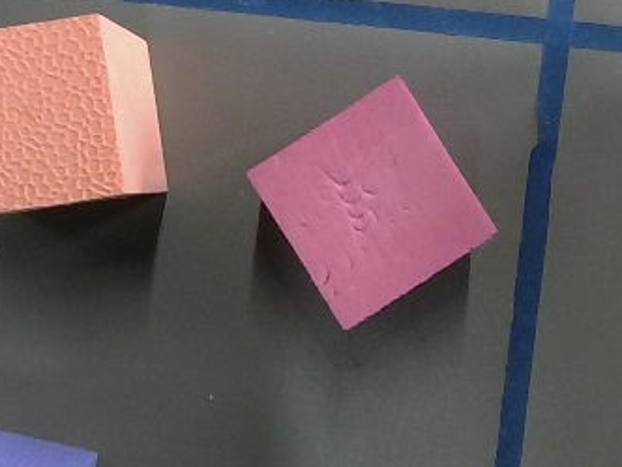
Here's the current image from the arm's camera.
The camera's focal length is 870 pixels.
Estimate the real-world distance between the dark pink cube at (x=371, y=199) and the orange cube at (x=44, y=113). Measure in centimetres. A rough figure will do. 11 centimetres.
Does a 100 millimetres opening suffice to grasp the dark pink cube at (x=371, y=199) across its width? Yes.
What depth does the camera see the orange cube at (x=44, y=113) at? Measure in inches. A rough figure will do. 11 inches.
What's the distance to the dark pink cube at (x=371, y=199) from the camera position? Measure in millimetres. 283 millimetres.
